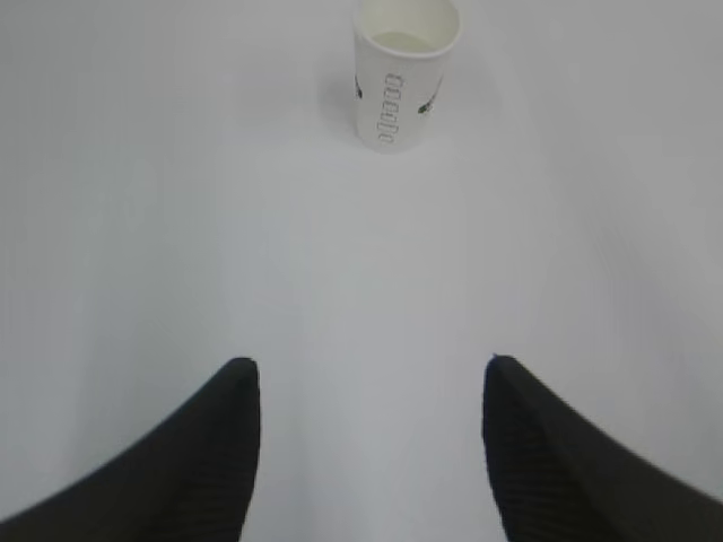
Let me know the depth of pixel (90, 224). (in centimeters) 42.4 cm
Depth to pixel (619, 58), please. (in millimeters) 573 mm
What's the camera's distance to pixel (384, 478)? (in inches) 13.2 in
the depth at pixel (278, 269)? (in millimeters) 412 mm
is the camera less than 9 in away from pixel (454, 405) no
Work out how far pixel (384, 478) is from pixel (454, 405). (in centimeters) 6.4 cm
